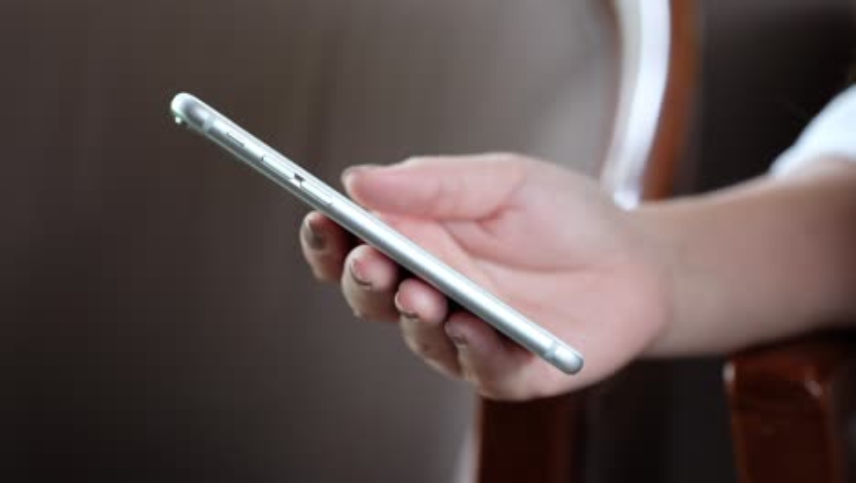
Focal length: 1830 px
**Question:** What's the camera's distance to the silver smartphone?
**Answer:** 51.3 centimeters.

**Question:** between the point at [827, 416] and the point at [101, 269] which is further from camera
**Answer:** The point at [101, 269].

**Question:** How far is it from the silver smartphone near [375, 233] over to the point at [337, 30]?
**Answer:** 27.1 centimeters.

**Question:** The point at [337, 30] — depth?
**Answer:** 76.9 centimeters.

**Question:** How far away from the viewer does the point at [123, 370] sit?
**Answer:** 74.7 centimeters.

